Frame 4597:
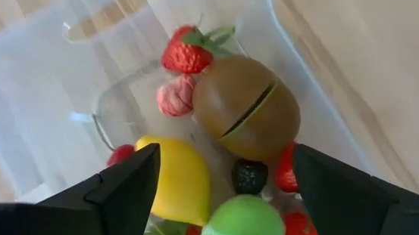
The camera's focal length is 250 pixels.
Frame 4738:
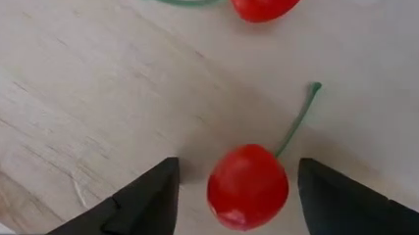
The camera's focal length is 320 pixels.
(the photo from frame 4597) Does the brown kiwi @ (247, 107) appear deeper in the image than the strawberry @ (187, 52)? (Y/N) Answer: N.
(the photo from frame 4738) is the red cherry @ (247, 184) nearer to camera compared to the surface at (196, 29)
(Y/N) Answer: Y.
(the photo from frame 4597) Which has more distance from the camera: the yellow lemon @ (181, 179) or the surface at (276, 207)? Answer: surface at (276, 207)
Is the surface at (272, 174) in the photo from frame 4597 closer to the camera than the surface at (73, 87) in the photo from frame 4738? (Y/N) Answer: N.
